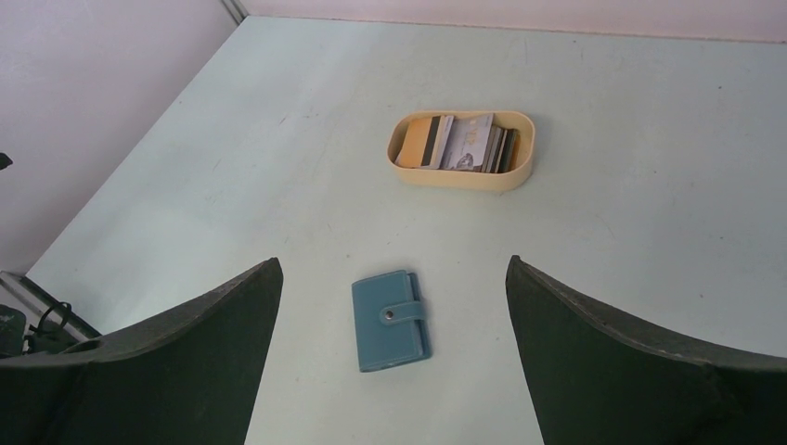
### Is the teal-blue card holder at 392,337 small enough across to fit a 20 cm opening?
Yes

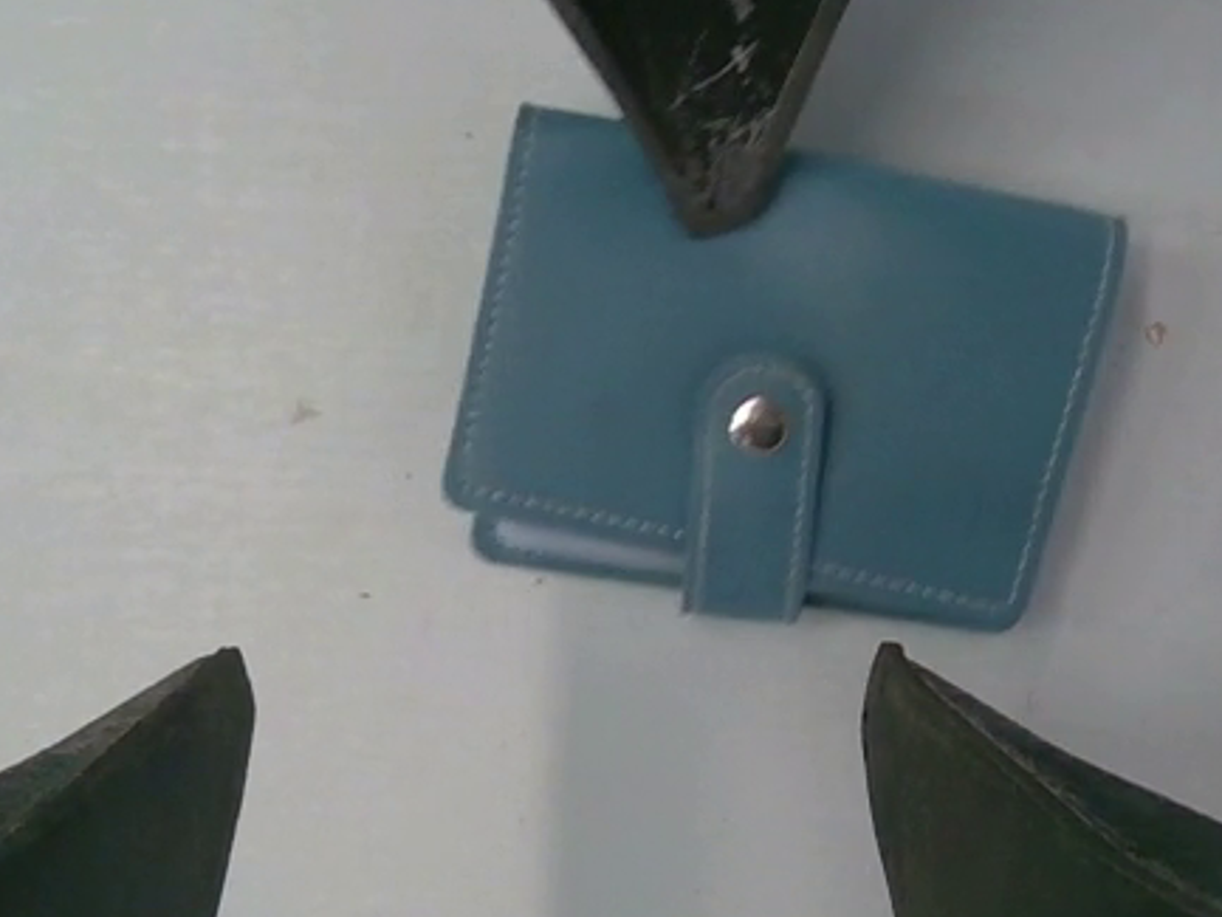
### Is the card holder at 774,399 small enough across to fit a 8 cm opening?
No

